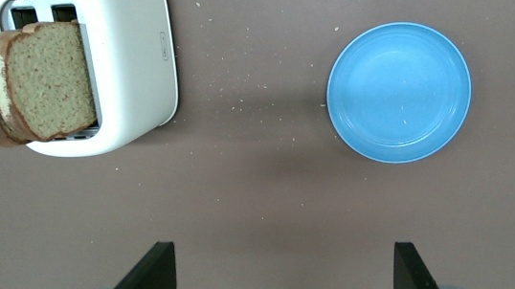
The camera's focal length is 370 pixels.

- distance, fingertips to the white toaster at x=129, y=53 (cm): 32.7
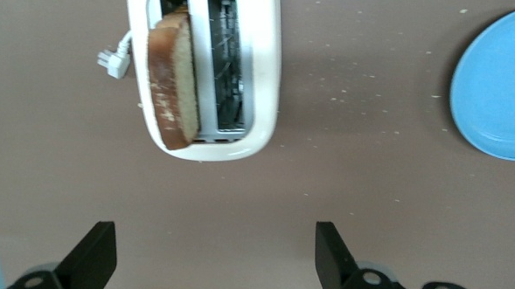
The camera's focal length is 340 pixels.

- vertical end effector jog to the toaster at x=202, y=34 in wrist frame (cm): 10.8 up
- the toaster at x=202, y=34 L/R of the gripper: left
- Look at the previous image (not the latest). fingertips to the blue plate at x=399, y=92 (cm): 40.0
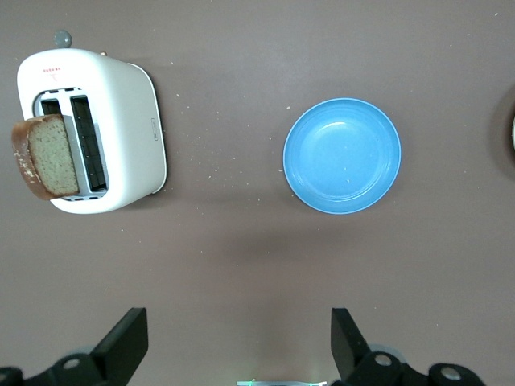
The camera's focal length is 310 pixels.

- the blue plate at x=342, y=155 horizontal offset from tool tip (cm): 15.4 to the right
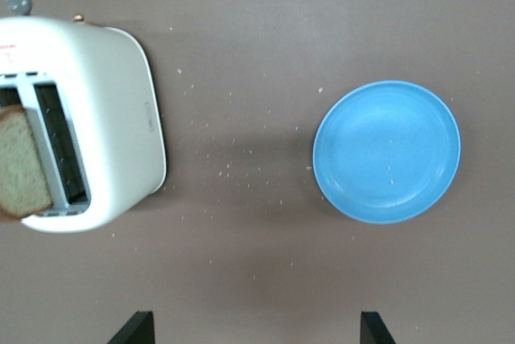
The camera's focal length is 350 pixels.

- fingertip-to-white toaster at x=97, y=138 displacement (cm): 17.8 to the left, 9.4 up, 20.1 forward
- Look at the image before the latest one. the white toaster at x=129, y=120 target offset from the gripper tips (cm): 17.8 to the left, 14.6 up, 29.6 forward
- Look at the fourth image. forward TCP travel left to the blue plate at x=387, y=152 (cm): 33.8
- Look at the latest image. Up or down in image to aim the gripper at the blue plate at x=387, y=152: up
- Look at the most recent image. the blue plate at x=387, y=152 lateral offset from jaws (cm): 16.0 to the right
